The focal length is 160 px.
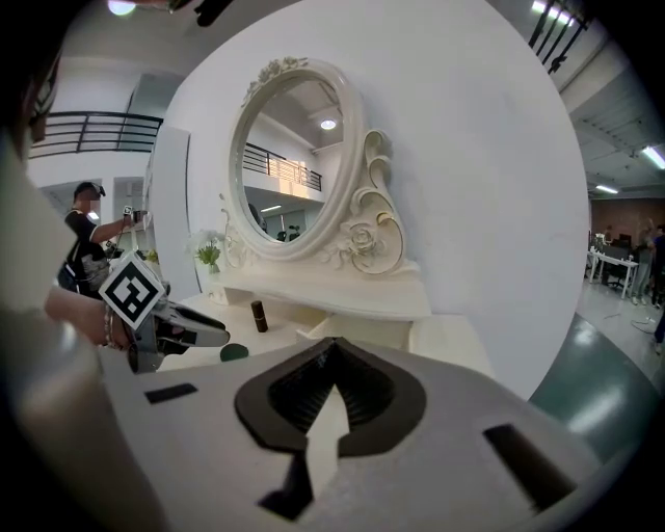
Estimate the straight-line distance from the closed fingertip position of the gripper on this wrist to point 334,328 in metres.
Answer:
0.171

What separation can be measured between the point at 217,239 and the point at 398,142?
2.493 feet

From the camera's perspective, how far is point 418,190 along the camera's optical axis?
0.320 m

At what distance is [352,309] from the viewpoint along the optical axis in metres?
0.235

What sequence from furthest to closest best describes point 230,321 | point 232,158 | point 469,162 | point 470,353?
point 232,158 → point 230,321 → point 469,162 → point 470,353

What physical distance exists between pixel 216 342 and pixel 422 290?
1.227ft

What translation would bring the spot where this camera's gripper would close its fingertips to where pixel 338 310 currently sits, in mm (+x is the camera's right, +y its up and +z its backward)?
(11, -26, -138)

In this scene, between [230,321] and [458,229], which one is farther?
[230,321]

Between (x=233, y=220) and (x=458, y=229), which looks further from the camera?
(x=233, y=220)

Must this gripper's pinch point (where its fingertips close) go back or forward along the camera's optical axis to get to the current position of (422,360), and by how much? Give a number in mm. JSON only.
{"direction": "back", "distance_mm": 36}

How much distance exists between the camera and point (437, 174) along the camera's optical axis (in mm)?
293

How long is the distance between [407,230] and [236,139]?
687 millimetres

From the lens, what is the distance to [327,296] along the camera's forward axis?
29.0 centimetres

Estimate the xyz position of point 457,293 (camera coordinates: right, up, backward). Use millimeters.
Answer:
(291, -78, -316)

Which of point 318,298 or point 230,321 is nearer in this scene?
point 318,298

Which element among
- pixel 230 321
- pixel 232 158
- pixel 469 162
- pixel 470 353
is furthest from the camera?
pixel 232 158

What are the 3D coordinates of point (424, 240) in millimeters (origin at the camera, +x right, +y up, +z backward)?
(205, 47, -334)

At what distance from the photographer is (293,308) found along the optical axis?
0.442 meters

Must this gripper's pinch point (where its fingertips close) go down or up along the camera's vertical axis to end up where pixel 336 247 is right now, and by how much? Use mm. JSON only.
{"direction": "up", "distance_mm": 85}

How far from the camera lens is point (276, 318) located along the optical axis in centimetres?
38.7

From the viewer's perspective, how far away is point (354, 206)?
0.330m

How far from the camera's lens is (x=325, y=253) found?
392 millimetres

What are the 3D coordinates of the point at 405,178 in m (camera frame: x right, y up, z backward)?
(0.163, 0.194, -0.325)

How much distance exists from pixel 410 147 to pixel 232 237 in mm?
655

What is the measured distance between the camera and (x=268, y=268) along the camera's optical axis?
1.622ft

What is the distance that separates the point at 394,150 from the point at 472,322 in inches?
18.46

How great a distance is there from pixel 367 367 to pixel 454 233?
36.1 cm
